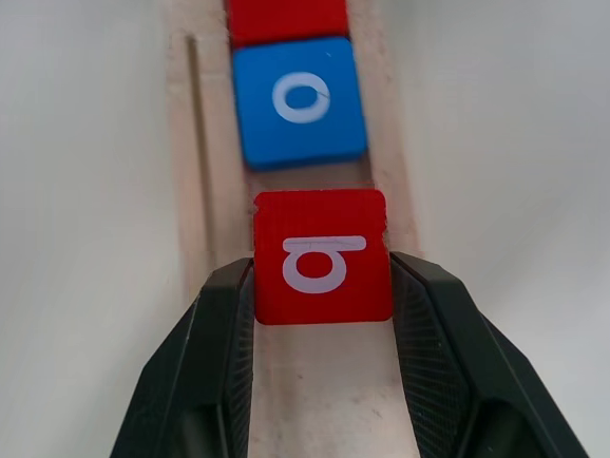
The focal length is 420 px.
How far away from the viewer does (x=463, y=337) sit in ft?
0.211

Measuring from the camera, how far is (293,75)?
0.105 m

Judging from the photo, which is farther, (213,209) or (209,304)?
(213,209)

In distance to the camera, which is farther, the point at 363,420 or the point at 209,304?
the point at 363,420

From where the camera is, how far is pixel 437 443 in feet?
0.220

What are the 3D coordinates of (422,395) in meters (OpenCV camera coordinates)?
(0.021, 0.030, 0.074)

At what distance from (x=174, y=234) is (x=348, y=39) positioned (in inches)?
2.78

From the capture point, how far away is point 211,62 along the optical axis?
112 mm

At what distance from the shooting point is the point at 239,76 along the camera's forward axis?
0.348ft

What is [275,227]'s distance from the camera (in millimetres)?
96

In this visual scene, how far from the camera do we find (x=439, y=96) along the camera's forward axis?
12.0 cm

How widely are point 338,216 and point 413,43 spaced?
6.2cm

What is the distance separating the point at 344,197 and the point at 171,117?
0.173ft

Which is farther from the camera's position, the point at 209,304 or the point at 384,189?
the point at 384,189

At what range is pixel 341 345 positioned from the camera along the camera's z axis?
0.105 metres

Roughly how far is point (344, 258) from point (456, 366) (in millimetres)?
39

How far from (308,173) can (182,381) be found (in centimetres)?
6.5

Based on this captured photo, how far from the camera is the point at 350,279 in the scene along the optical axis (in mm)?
94

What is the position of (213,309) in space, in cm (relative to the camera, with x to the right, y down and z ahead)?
(-1.6, 1.4, 7.1)

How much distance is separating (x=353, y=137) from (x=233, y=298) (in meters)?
0.053

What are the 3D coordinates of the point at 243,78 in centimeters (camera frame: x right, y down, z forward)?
(-1.6, -3.8, 10.6)
